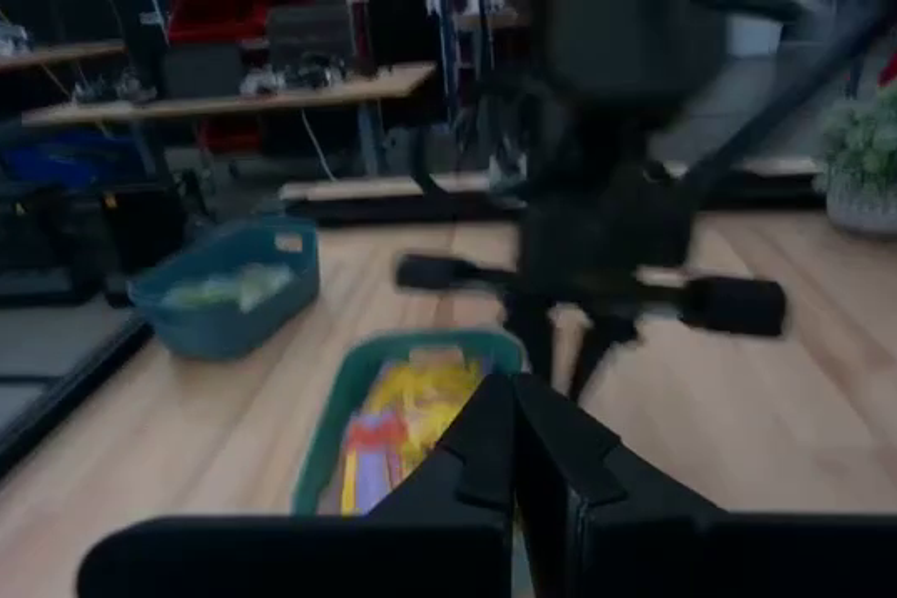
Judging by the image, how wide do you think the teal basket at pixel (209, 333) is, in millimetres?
about 158 millimetres
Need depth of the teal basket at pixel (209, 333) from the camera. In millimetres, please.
about 410 millimetres
